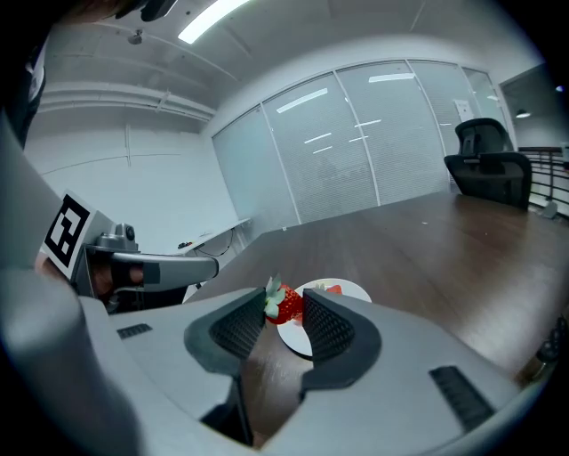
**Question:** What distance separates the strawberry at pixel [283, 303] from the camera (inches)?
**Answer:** 3.9in from the camera.

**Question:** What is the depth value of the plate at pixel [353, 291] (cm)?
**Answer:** Approximately 20.4cm.

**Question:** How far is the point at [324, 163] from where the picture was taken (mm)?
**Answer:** About 1562mm.

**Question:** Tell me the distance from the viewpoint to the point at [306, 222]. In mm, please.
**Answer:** Close to 1908mm.

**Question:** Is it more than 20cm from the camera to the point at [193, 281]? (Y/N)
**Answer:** N.

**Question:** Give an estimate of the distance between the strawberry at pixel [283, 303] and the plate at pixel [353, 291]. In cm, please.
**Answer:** 16.8cm

